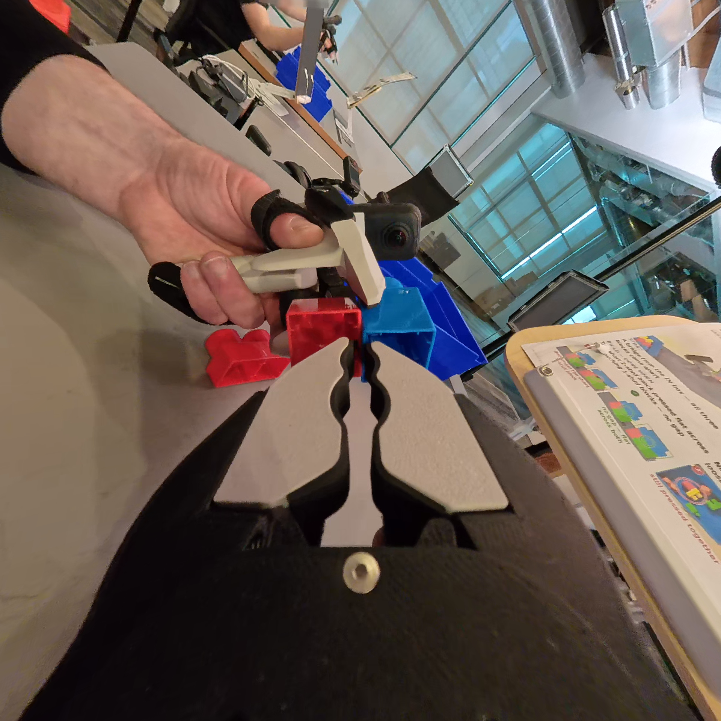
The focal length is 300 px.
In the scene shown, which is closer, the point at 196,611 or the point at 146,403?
the point at 196,611

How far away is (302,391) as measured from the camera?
0.096m

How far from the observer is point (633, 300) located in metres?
4.663

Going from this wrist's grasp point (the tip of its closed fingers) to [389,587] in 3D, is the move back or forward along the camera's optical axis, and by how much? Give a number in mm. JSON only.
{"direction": "back", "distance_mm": 96}

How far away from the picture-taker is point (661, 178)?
340.8cm

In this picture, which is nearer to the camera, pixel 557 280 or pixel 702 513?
pixel 702 513

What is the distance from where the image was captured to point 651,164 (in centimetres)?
282.2

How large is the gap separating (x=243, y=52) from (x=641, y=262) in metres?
4.852

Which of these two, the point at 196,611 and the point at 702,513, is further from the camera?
the point at 702,513

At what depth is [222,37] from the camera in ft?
5.301

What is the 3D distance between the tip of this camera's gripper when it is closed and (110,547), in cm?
15.5

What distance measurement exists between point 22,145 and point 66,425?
162 mm

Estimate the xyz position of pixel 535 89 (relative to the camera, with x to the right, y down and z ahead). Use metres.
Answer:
(2.403, -3.725, 4.159)

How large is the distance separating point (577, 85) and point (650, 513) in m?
5.575

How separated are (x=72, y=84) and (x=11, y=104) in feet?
0.109

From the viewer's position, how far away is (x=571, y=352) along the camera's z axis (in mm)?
310

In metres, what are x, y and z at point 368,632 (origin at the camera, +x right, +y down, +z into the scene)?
(0.001, 0.039, 0.044)

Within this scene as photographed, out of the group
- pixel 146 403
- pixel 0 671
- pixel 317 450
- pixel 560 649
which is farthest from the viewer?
pixel 146 403

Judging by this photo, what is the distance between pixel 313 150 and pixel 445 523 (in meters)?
1.573

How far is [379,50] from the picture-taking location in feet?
12.569

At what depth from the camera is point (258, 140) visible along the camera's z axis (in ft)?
2.093

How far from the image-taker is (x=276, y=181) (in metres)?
0.566

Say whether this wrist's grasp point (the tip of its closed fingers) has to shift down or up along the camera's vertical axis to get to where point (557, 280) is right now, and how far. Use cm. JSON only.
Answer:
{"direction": "up", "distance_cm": 32.7}

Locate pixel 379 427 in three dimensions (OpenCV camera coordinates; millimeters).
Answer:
(5, 18, 83)

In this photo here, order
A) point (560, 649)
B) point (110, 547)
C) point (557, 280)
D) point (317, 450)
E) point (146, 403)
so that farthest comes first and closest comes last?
point (557, 280), point (146, 403), point (110, 547), point (317, 450), point (560, 649)

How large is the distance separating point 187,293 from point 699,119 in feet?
14.310

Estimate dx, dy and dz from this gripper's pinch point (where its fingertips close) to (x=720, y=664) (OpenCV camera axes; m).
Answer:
(0.178, 0.158, 0.005)
